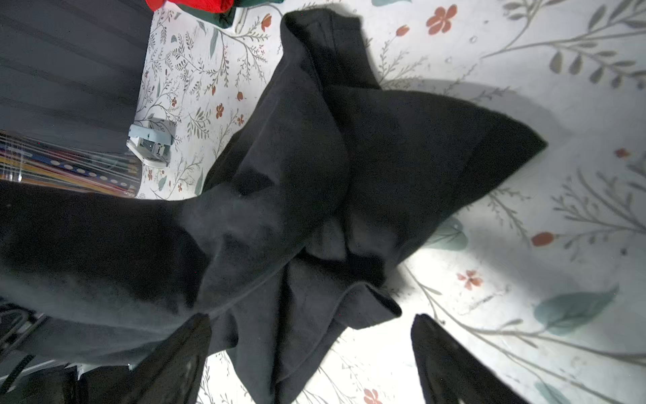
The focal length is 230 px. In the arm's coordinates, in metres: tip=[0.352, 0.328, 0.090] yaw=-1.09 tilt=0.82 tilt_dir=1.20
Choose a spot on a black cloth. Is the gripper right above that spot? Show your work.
Black cloth: pixel (348, 166)
Spot straight below the gripper: (363, 292)
Error right in the image ~ -0.009 m
Error up in the image ~ 0.077 m
Image right, in the arm's axes = (cos(yaw), sin(yaw)) = (cos(-1.09), sin(-1.09)) = (0.462, -0.887)
Image up, in the arm's axes = (-sin(yaw), cos(yaw)) = (0.887, 0.462)
Move = error right * image right + error up * image up = -0.009 * (0.462, -0.887) + 0.077 * (0.887, 0.462) = (0.064, 0.044) m
New position = tip + move = (0.352, 0.328) + (0.064, 0.044) = (0.416, 0.372) m
Length of the move = sqrt(0.064**2 + 0.044**2) = 0.078 m
Lined up (within 0.02 m)? 0.078 >= 0.02, so no
